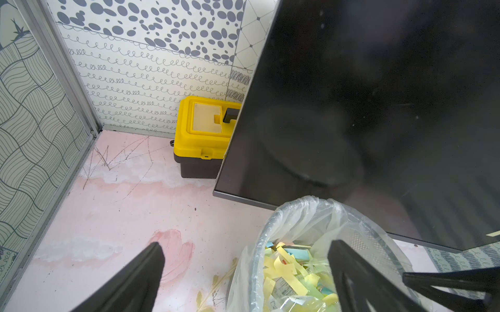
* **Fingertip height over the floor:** 0.387 meters.
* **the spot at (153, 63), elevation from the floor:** 0.220 meters.
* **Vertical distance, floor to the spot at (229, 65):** 0.259 meters.
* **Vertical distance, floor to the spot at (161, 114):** 0.061 meters.
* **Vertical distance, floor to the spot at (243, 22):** 0.358 meters.
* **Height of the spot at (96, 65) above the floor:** 0.183 meters.
